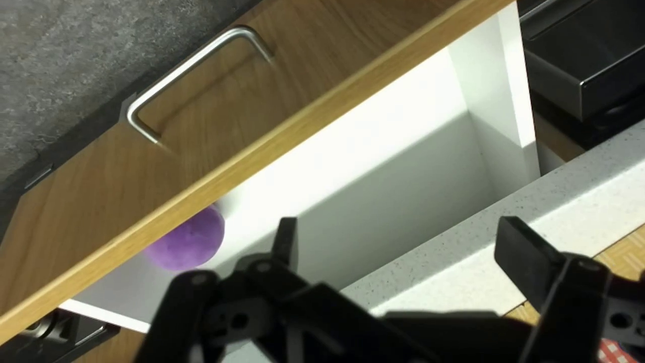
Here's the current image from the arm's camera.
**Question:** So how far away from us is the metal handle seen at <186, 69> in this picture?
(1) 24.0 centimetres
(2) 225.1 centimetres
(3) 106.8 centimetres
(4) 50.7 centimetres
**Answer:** (1)

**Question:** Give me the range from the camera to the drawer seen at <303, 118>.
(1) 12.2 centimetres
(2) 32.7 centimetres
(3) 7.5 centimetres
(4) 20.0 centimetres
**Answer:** (4)

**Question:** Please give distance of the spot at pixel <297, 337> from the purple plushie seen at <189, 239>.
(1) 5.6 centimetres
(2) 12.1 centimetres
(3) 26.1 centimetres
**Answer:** (3)

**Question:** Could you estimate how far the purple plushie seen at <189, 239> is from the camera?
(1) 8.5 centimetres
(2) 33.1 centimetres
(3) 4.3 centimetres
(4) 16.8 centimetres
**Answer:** (2)

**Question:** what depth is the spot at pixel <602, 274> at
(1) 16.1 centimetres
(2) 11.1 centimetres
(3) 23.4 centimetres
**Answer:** (2)

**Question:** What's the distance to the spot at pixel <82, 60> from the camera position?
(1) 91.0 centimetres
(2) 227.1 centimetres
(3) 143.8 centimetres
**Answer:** (1)

